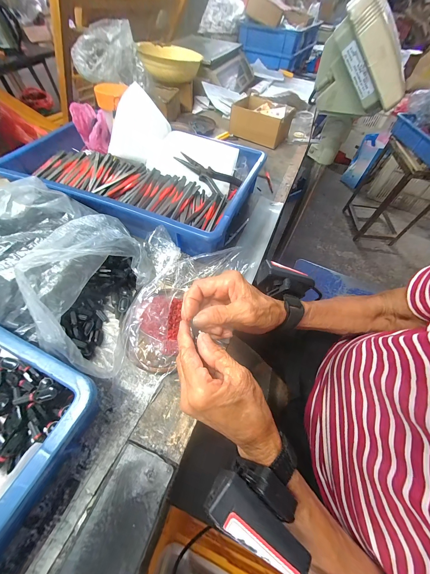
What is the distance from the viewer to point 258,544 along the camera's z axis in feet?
0.470

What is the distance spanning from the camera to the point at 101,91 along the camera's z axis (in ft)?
1.301

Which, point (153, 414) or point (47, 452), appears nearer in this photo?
point (47, 452)

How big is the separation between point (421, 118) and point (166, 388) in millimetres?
1614

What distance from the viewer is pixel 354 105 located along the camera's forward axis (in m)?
0.386

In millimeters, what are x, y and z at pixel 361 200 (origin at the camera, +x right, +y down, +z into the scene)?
(1011, -596, 1503)

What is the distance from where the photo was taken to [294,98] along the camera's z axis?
57.9cm

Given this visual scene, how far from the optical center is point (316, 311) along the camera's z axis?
0.279 meters

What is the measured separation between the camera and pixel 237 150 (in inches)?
17.52

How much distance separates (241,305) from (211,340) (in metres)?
0.046

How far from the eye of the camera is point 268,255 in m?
1.299

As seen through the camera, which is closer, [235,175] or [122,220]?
[122,220]

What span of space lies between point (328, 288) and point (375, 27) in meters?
0.843

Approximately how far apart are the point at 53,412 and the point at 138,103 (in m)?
0.501

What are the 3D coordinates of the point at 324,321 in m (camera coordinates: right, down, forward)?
(0.143, 0.045, 0.284)

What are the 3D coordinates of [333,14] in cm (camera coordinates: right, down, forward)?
(88.7, -203.3, 162.2)

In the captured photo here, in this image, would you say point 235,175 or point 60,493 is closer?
point 60,493

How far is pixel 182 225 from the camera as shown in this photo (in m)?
0.308

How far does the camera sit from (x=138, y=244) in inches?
11.86

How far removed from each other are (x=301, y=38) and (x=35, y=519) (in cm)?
151.1

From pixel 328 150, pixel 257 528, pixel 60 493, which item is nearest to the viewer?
pixel 257 528

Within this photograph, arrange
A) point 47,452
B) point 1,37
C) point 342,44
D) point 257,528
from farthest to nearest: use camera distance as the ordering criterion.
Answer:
point 1,37, point 342,44, point 47,452, point 257,528

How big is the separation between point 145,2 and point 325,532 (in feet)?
4.146
